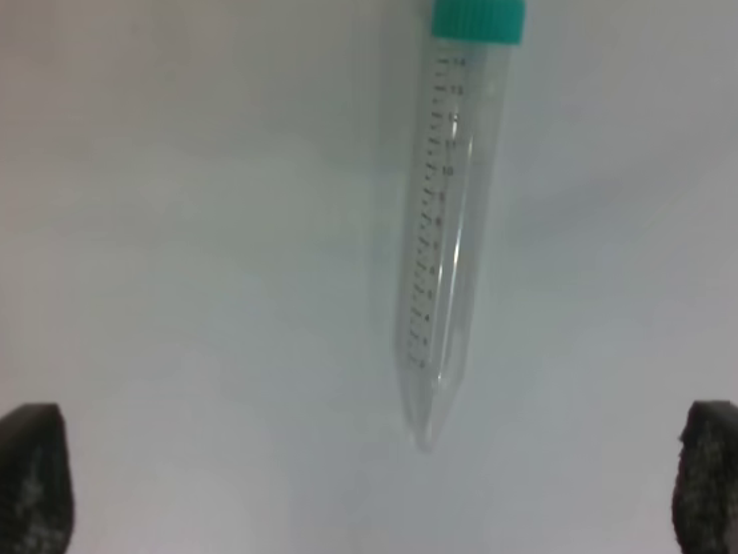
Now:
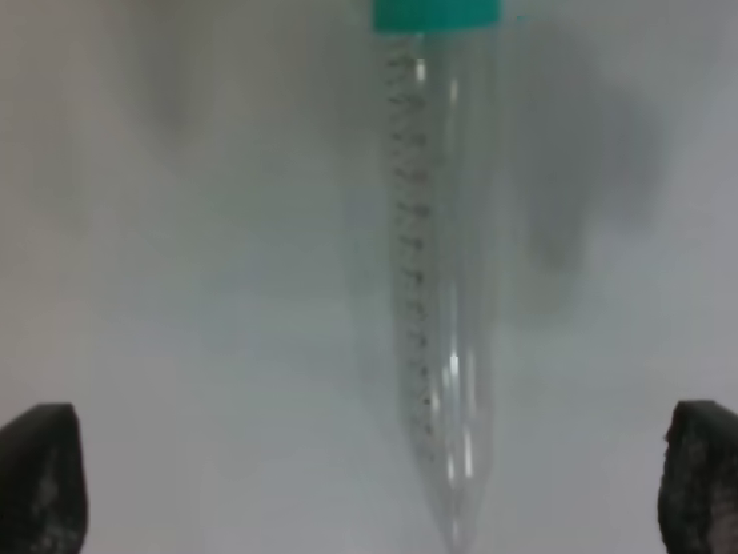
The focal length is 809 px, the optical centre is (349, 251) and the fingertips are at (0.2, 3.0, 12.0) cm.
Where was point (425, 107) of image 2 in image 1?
[464, 95]
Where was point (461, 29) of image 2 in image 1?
[496, 44]
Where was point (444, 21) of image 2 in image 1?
[487, 37]
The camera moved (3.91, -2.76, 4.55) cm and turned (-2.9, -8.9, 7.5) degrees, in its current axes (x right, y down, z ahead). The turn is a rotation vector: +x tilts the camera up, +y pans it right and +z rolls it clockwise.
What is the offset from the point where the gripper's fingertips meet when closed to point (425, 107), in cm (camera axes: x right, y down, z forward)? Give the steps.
In image 1: (464, 95)
Lens distortion: small
With the camera's turn undone = (464, 95) rotated by (2.9, 8.9, -7.5) degrees = (573, 23)
Parallax in x = 573 - 425 = 148 px
Pixels from centre = 573 - 349 = 224 px
Depth = (focal length · move right - pixels from centre · move ahead) / parallax = (809 · 3.91 - 224 · 4.55) / 148 = (3163.19 - 1019.2) / 148 = 2143.99 / 148 = 14.5 cm
Right of the camera = (x - centre x) · depth / focal length = (425 - 349) · 14.5 / 809 = 1.4 cm
Down from the camera = (y - centre y) · depth / focal length = (107 - 251) · 14.5 / 809 = -2.6 cm
Offset = (right, down, depth) - fingertips = (1.4, -2.6, 14.5) - (0.2, 3.0, 12.0) = (1.2, -5.6, 2.5) cm
Between the fingers? no
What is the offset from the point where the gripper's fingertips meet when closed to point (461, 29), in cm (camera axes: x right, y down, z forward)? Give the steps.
In image 1: (496, 44)
Lens distortion: small
With the camera's turn undone = (496, 44) rotated by (2.9, 8.9, -7.5) degrees = (600, -36)
Parallax in x = 600 - 461 = 139 px
Pixels from centre = 600 - 349 = 251 px
Depth = (focal length · move right - pixels from centre · move ahead) / parallax = (809 · 3.91 - 251 · 4.55) / 139 = (3163.19 - 1142.05) / 139 = 2021.14 / 139 = 14.5 cm
Right of the camera = (x - centre x) · depth / focal length = (461 - 349) · 14.5 / 809 = 2.0 cm
Down from the camera = (y - centre y) · depth / focal length = (29 - 251) · 14.5 / 809 = -4.0 cm
Offset = (right, down, depth) - fingertips = (2.0, -4.0, 14.5) - (0.2, 3.0, 12.0) = (1.8, -7.0, 2.5) cm
Between the fingers? no
